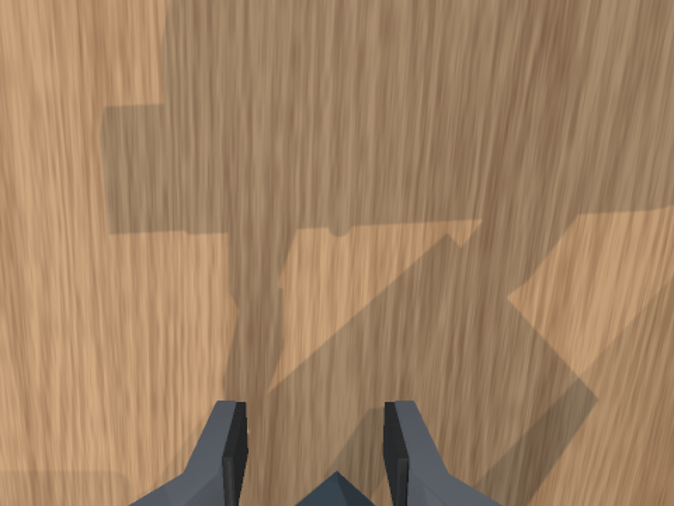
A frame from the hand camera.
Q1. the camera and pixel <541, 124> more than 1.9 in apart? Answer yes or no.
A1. yes

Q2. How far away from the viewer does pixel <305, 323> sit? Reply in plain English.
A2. The distance between the lens and pixel <305, 323> is 4.9 in.

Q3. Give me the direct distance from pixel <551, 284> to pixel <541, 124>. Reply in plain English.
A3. In the real scene, pixel <551, 284> and pixel <541, 124> are separated by 1.5 in, point to point.

